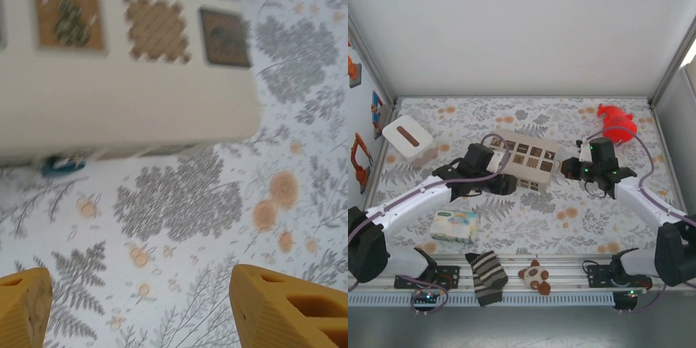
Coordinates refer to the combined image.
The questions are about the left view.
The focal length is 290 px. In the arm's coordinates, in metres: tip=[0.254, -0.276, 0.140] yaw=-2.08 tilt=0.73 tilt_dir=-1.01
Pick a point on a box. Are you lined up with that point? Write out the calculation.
Box: pixel (80, 101)
Spot straight below the gripper: (71, 251)
Offset right in the image ≈ -0.012 m, after correcting for the viewing angle (in raw pixels, the point is right of the landing spot)
Offset up in the image ≈ 0.080 m
Image right, in the arm's axes = (cos(yaw), sin(yaw)) = (cos(-2.08), sin(-2.08)) = (-0.487, -0.873)
Image up, in the arm's axes = (-sin(yaw), cos(yaw)) = (0.873, -0.487)
Move = offset right × image right + offset up × image up = -0.012 × (-0.487, -0.873) + 0.080 × (0.873, -0.487) = (0.076, -0.028) m
Target = tip + move = (0.254, -0.276) + (0.076, -0.028) = (0.330, -0.304) m
Distance to move = √(0.076² + (-0.028)²) = 0.081 m
Lined up (within 0.02 m)? 0.081 ≥ 0.02, so no
